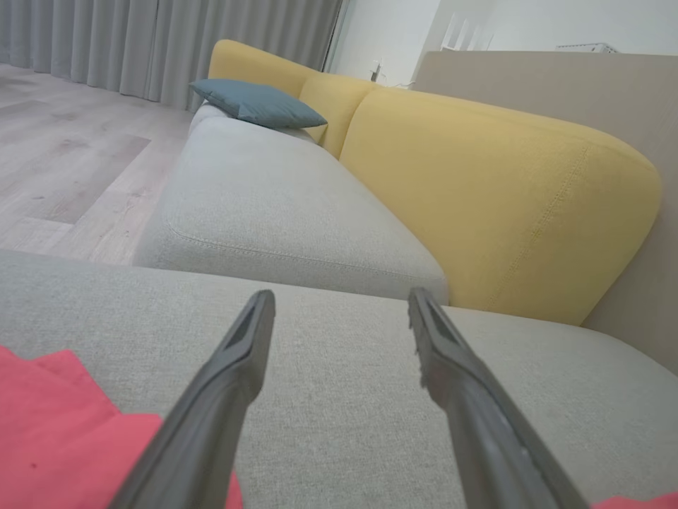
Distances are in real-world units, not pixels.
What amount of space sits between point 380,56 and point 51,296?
231.2cm

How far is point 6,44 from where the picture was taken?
8.666ft

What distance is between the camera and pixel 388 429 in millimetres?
236

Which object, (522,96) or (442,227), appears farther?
(522,96)

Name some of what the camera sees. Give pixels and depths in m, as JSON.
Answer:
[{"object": "yellow backrest", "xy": [487, 184], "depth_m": 0.710}, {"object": "blue cushion", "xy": [258, 102], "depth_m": 1.514}]

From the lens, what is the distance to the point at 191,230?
512 mm

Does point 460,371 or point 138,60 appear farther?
point 138,60

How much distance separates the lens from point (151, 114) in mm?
2658

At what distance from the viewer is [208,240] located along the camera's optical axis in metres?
0.51

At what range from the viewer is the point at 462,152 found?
0.80 meters

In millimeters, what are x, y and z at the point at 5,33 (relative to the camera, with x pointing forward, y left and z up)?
(2608, 2625, 1745)

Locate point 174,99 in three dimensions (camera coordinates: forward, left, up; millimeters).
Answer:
(3178, 1500, 1419)

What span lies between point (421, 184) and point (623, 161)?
1.427 feet

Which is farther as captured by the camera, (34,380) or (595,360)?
(595,360)

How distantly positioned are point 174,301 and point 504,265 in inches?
22.58

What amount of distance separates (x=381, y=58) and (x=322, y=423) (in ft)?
7.60

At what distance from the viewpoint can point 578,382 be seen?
1.251ft

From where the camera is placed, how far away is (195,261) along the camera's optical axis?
493mm
